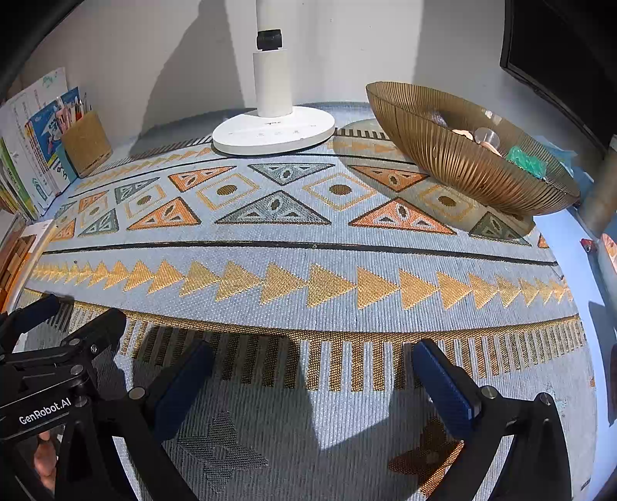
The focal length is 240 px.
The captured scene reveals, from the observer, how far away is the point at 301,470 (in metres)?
0.08

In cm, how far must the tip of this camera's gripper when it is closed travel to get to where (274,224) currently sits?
8.4

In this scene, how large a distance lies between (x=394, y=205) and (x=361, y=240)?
0.05 meters

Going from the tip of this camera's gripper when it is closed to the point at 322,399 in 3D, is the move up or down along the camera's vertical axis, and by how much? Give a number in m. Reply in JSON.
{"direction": "down", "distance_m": 0.022}

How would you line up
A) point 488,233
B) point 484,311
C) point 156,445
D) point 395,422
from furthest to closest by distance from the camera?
point 488,233, point 484,311, point 395,422, point 156,445

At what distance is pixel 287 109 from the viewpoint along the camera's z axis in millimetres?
266

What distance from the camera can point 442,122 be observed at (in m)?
0.26

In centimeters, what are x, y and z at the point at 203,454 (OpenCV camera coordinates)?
(-5.1, 8.6, 7.9)

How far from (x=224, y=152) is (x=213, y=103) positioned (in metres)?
0.19

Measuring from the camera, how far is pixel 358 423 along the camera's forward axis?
0.298 ft

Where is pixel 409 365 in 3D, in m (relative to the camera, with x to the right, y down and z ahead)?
(0.049, 0.046, 0.106)

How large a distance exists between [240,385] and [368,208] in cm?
14.9

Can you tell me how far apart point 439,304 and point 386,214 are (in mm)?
80

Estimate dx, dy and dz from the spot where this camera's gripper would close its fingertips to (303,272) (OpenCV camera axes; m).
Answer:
(-0.006, -0.037, 0.011)

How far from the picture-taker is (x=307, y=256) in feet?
0.48

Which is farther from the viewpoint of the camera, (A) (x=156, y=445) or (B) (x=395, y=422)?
(B) (x=395, y=422)

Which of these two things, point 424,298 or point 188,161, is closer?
point 424,298

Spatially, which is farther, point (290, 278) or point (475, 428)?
point (290, 278)

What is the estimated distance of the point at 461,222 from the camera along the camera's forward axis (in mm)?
168

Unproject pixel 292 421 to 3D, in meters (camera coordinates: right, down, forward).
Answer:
(-0.009, 0.067, 0.092)

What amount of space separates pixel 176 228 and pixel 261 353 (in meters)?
0.12

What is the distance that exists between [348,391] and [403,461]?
0.153 feet

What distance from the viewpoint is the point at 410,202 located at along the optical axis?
0.594ft

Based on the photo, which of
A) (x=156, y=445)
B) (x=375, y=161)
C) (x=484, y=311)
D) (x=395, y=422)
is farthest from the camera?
(x=375, y=161)

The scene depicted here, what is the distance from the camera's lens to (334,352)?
112 mm

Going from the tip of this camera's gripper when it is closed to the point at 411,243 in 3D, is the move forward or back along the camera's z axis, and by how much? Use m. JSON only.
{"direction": "forward", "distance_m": 0.024}

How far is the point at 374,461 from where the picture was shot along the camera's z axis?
0.08 metres
